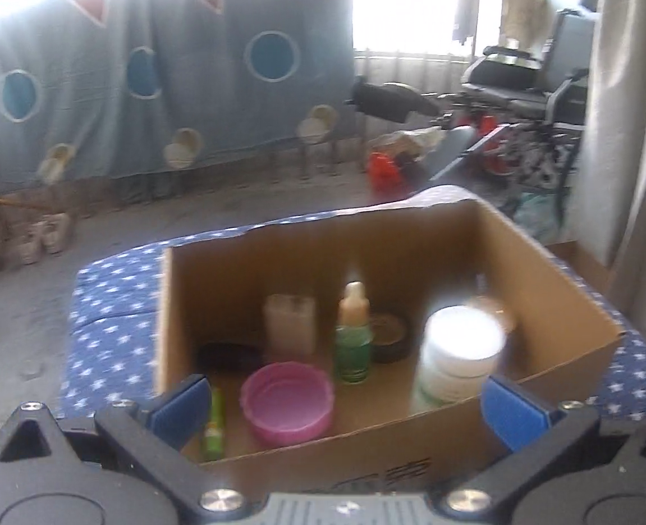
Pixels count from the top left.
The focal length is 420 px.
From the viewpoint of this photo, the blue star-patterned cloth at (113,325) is 17 in away.
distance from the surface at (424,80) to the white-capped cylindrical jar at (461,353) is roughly 78 in
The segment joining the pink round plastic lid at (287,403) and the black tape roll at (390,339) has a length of 5 in.
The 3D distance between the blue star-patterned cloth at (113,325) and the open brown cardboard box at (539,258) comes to 18 in.
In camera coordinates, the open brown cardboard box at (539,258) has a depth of 13 in.
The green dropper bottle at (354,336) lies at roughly 13 in from the camera.
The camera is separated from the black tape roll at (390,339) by 16 in.
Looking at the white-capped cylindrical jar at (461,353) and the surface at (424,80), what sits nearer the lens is the white-capped cylindrical jar at (461,353).
